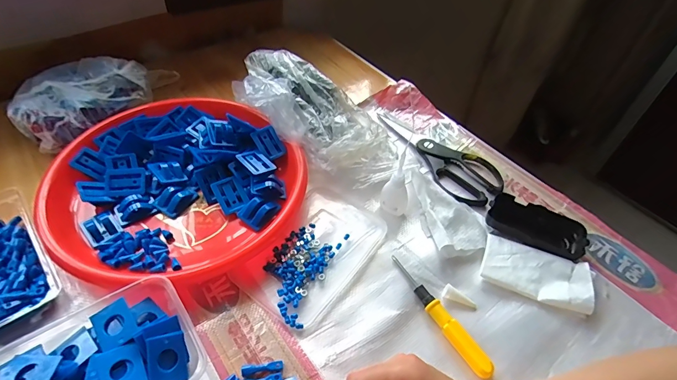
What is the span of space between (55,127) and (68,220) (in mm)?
153

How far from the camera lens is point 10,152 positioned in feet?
1.700

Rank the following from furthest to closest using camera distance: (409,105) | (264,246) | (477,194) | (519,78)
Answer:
1. (519,78)
2. (409,105)
3. (477,194)
4. (264,246)

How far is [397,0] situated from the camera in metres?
1.343

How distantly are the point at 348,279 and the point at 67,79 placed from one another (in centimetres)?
49.1

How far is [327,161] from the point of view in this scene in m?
0.496

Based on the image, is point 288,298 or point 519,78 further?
point 519,78

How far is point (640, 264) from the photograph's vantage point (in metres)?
0.456

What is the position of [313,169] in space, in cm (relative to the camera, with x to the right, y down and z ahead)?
(-3.4, -2.8, 50.7)

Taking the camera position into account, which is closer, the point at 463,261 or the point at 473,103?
the point at 463,261

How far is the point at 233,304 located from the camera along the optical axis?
15.36 inches

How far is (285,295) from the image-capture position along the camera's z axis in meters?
0.392

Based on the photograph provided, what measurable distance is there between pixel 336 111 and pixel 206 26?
399mm

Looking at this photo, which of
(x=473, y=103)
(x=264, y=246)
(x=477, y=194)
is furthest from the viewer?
(x=473, y=103)

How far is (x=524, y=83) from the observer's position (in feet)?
4.739

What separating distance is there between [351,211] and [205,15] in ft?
1.739

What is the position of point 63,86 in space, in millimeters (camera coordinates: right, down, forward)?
(-384, -144, 529)

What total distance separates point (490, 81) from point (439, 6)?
1.177 ft

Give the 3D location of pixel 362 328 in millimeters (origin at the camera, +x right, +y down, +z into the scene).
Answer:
(24, 139, 379)

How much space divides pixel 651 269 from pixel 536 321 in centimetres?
18.0

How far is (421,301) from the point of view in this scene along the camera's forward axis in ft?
1.302

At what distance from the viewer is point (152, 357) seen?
1.057 feet

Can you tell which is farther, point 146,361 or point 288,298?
point 288,298
